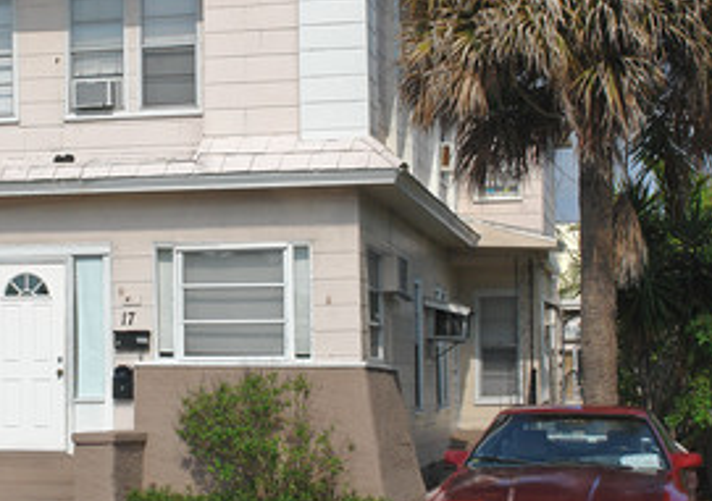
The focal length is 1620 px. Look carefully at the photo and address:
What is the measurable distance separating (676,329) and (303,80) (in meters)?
6.20

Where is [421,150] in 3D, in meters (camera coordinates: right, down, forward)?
(0.95, -1.45, 23.68)

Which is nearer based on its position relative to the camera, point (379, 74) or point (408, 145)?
point (379, 74)

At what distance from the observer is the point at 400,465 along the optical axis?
17941mm

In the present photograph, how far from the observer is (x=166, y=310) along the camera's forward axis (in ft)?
57.4

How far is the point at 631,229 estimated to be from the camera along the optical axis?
58.9 feet

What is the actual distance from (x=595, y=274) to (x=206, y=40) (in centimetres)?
486

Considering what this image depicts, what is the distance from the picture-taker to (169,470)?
17.1m

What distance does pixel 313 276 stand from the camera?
1710 centimetres

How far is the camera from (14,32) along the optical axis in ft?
60.7

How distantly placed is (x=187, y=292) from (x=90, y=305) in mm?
1143

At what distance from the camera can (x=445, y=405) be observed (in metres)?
24.6

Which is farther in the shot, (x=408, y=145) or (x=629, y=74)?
(x=408, y=145)

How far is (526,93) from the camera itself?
16.9m

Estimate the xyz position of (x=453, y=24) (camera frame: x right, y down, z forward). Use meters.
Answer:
(0.97, -2.27, 16.36)

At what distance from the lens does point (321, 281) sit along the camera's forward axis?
56.0 ft

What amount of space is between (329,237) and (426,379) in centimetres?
554

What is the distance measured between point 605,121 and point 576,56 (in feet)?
2.33

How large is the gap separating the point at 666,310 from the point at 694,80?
4.52 meters

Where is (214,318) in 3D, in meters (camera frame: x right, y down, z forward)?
(-1.53, 0.74, 17.46)

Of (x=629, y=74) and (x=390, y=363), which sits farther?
(x=390, y=363)
